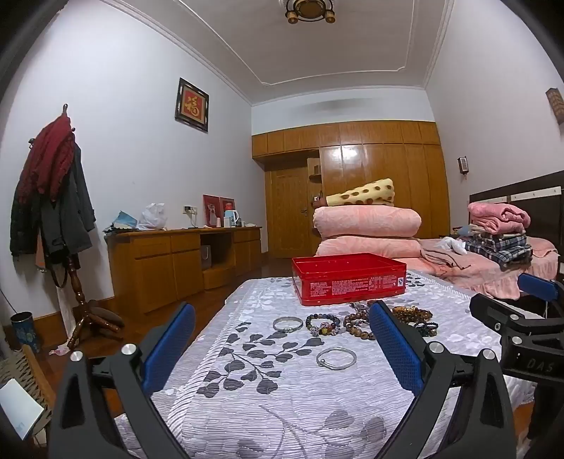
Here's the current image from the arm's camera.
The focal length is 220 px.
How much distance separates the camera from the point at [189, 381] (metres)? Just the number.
0.18
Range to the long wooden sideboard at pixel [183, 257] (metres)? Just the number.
1.76
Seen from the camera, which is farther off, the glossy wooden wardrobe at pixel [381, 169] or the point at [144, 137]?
glossy wooden wardrobe at pixel [381, 169]
